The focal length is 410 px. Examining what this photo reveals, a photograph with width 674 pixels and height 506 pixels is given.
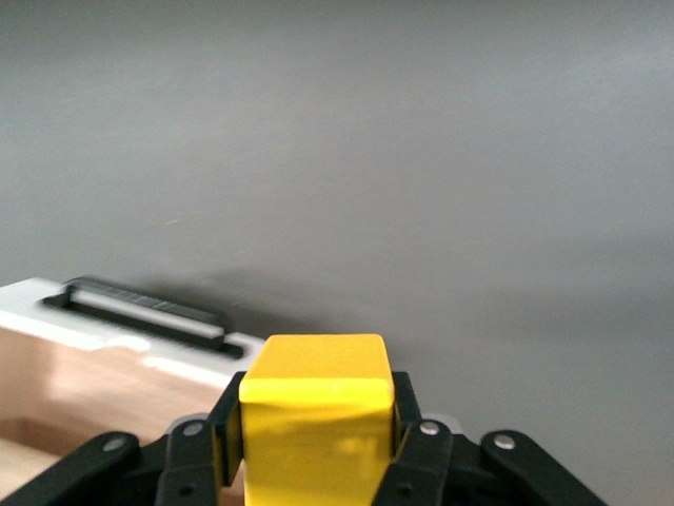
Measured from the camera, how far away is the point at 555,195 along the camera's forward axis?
0.45 meters

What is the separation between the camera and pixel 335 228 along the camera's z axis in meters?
0.48

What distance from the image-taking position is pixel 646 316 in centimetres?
46.4

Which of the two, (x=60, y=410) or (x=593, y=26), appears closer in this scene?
(x=593, y=26)

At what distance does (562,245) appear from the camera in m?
0.46

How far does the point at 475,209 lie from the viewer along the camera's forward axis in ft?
1.50

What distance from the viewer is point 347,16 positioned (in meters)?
0.43

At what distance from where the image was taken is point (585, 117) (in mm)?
425

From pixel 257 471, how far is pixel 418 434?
5.5 cm

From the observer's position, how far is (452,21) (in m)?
0.42

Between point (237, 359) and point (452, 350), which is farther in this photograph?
point (452, 350)

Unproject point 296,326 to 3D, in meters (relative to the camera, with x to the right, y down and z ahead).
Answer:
(-0.055, 0.090, 0.514)

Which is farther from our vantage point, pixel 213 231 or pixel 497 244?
pixel 213 231

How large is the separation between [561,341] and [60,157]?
2.132ft

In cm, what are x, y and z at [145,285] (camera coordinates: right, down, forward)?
(-25.1, 4.0, 52.5)

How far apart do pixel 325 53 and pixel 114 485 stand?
437 mm

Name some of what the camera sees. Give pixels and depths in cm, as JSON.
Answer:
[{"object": "yellow block", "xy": [317, 423], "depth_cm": 12.7}]

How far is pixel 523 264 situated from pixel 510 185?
92 millimetres
